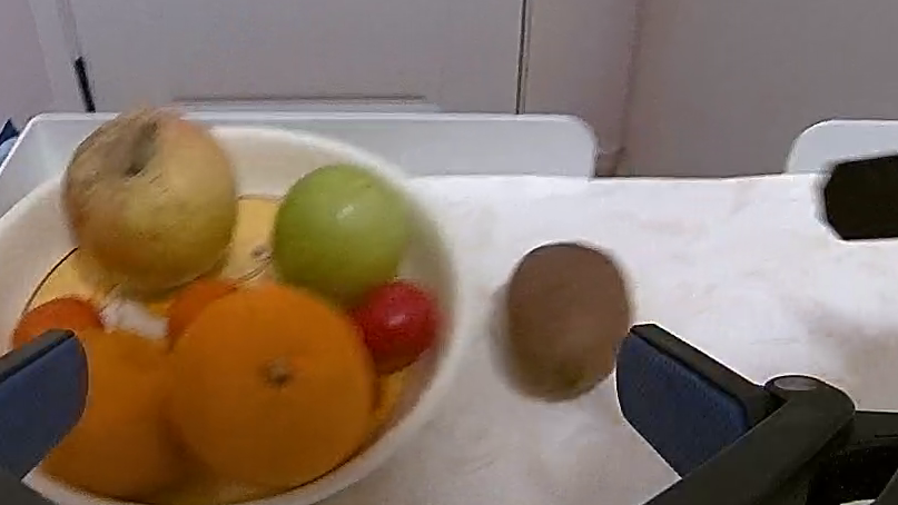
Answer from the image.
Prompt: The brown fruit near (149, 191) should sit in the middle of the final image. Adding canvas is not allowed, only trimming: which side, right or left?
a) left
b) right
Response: b) right

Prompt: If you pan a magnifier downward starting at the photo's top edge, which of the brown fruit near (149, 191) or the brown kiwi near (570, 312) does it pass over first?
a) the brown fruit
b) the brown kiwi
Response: a) the brown fruit

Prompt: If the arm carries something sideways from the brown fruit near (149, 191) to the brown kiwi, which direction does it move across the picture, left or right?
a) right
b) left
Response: a) right

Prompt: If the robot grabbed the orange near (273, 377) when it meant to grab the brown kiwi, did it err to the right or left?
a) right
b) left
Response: b) left

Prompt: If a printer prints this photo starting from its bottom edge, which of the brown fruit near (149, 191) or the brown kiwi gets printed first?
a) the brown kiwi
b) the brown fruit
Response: a) the brown kiwi

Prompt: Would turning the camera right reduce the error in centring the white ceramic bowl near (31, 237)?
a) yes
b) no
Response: b) no

